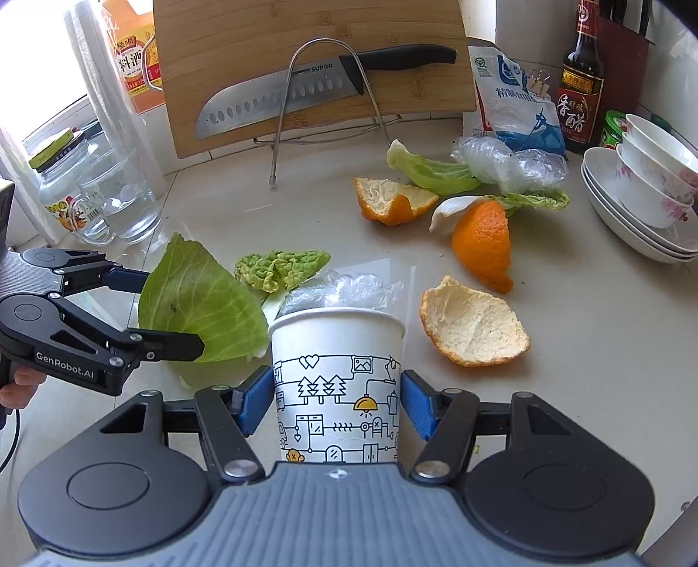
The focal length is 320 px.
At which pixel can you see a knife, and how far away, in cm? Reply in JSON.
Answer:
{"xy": [296, 91], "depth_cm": 28.6}

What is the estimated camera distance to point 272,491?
5.0 centimetres

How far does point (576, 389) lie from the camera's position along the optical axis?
6.74 inches

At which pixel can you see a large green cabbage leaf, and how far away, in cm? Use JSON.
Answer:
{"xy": [196, 305], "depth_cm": 18.6}

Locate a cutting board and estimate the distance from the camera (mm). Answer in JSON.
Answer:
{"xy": [305, 26], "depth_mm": 253}

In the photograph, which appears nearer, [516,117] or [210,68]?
[210,68]

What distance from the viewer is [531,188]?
238mm

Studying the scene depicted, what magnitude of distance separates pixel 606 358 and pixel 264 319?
0.818ft

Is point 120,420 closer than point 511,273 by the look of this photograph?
Yes

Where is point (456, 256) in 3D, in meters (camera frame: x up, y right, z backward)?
(0.035, 0.095, -0.251)

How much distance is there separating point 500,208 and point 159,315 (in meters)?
0.246

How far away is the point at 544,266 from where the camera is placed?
0.235m

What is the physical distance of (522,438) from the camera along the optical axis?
0.062 m

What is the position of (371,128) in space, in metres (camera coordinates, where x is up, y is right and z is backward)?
(0.227, 0.044, -0.389)

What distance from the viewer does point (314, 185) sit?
1.093 feet

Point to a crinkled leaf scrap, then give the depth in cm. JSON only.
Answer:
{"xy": [279, 266], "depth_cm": 21.7}

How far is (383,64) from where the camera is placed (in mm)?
272

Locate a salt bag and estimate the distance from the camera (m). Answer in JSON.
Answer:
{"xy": [518, 104], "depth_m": 0.306}

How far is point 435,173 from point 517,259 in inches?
3.97

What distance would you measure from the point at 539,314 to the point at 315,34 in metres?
0.344

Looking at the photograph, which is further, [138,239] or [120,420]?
[138,239]

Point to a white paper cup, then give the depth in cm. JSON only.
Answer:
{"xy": [336, 392], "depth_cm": 11.2}

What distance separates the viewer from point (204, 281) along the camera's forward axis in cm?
18.6
